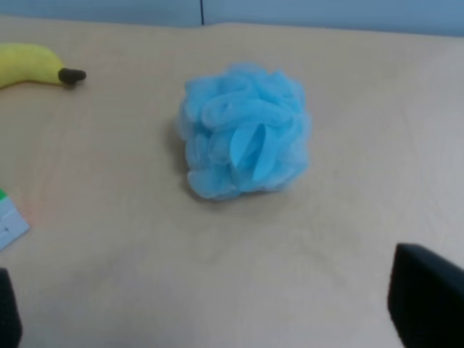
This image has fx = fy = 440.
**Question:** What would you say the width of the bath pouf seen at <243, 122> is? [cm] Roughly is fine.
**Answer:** about 13 cm

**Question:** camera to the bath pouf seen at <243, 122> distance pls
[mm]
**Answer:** about 399 mm

